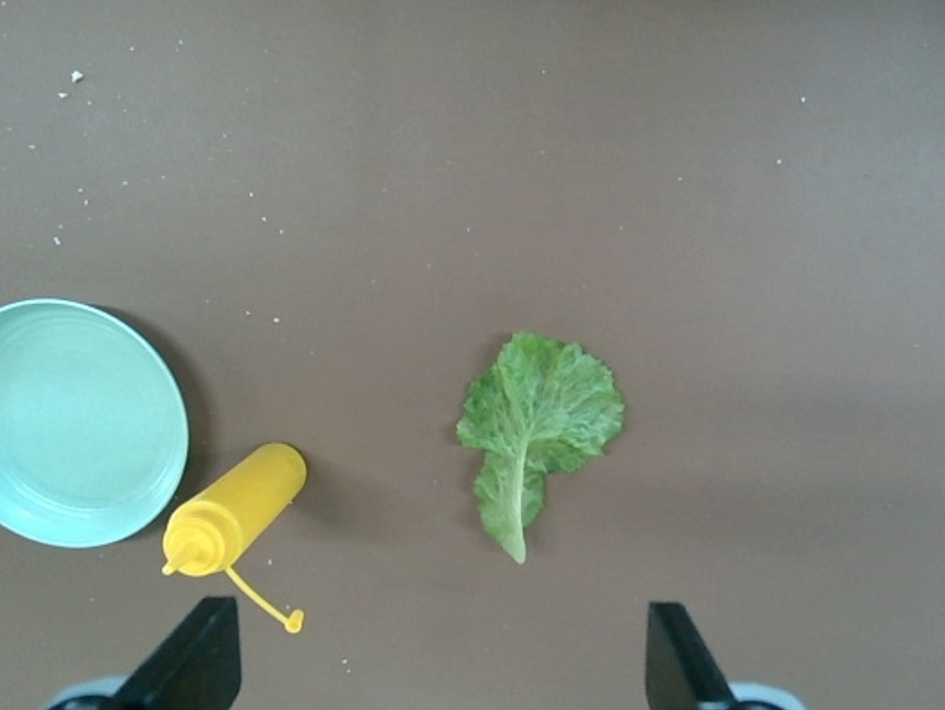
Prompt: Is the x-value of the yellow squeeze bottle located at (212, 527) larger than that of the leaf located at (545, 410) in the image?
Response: No

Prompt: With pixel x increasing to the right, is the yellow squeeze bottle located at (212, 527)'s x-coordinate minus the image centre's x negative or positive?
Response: Negative

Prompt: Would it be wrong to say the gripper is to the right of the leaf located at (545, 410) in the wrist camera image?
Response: Yes

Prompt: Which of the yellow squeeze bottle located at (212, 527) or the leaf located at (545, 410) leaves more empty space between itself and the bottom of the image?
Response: The leaf

